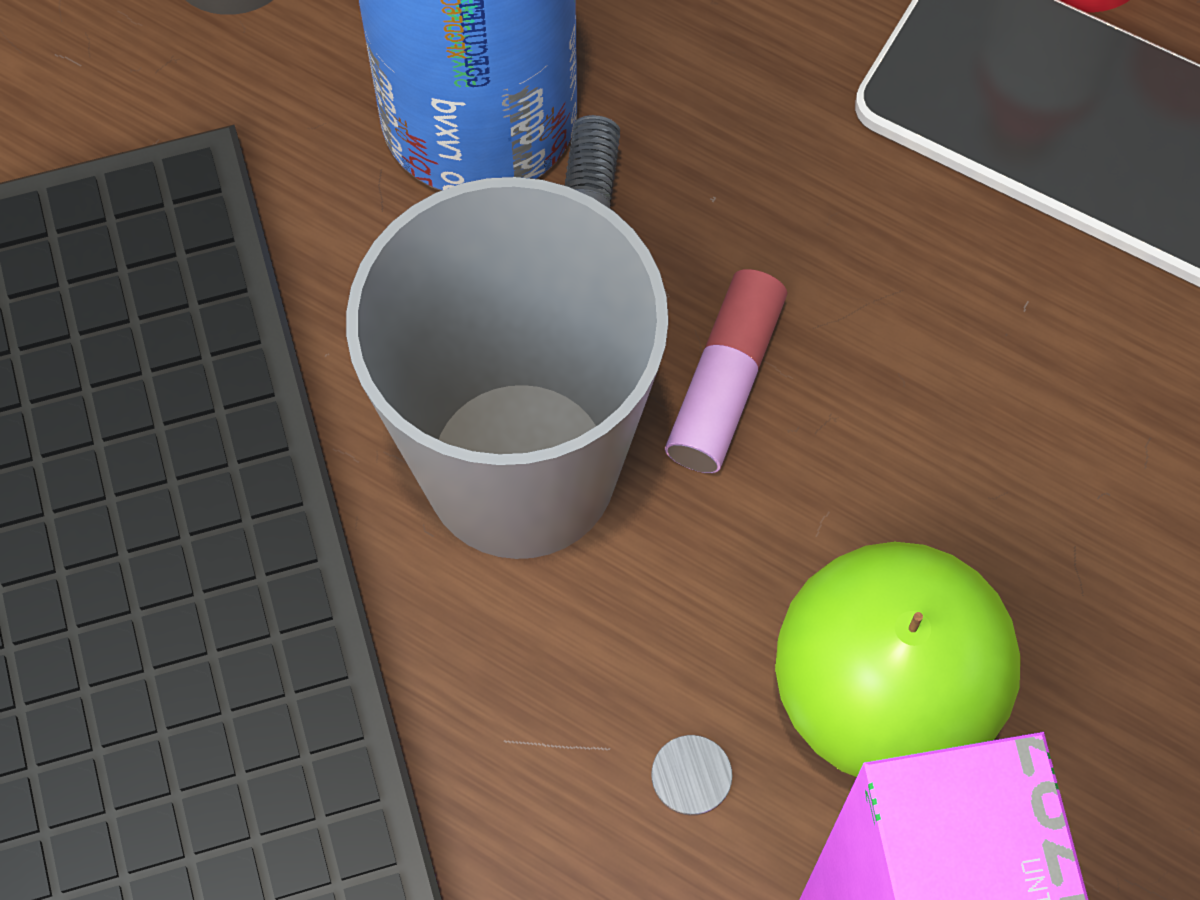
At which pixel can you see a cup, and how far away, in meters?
(510, 355), 0.637 meters

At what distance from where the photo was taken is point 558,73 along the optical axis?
640 millimetres

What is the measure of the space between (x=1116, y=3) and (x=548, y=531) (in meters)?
0.28

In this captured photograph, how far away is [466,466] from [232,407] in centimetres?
12.9

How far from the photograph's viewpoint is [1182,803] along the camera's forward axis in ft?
1.98

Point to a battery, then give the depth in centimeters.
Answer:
[726, 371], 63.9 centimeters

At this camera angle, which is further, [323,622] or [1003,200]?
[1003,200]

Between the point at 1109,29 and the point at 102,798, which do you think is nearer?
the point at 102,798

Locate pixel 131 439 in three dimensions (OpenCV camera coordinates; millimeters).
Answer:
(-144, -3, 631)

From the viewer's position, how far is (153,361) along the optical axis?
0.64 metres

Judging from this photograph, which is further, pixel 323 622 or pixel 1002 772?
pixel 323 622

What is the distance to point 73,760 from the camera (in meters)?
0.59

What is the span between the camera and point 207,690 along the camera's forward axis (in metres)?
0.60

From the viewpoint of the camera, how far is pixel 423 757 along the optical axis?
0.61 meters

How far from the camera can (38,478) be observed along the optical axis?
0.63 m

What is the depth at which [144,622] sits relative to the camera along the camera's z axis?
1.994 feet

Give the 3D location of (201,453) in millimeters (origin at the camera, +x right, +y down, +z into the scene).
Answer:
(-122, 1, 629)

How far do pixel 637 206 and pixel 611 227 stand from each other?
12.3 cm

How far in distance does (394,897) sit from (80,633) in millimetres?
124
